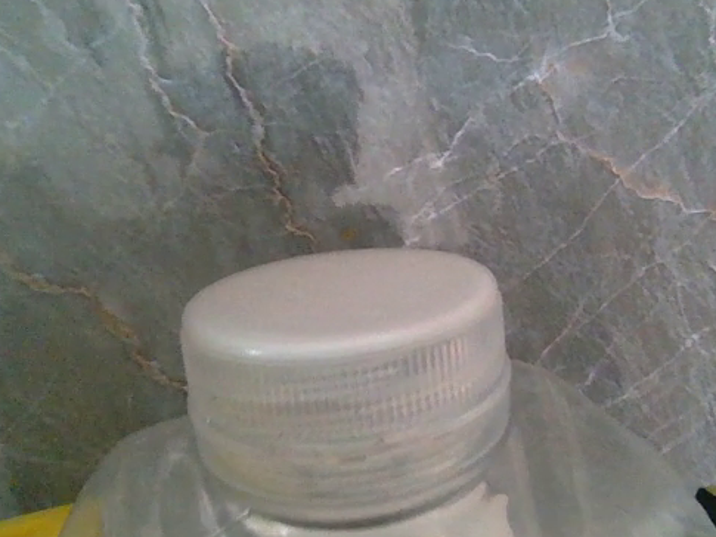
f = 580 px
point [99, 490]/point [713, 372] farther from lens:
Point [713, 372]
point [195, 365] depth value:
8 centimetres
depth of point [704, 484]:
13 centimetres
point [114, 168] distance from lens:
9 centimetres
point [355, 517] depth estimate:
7 centimetres
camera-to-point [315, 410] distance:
7 centimetres
